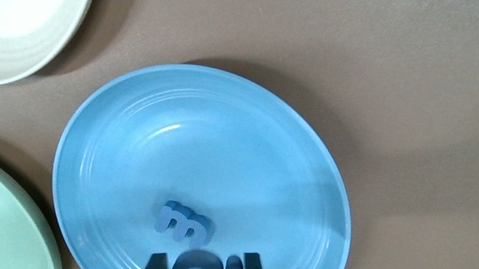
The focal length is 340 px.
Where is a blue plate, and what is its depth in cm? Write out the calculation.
Pixel: (193, 135)
Endpoints: (53, 172), (345, 192)
Size in the image = sqrt((345 - 53)**2 + (192 - 172)**2) = 293 px
Physical size ~ 18.5 cm
Depth = focal length * physical size / size in the image = 340 * 18.5 / 293 = 21.5 cm
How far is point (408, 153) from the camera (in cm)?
19.3
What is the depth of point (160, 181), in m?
0.23
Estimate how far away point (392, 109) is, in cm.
18.8
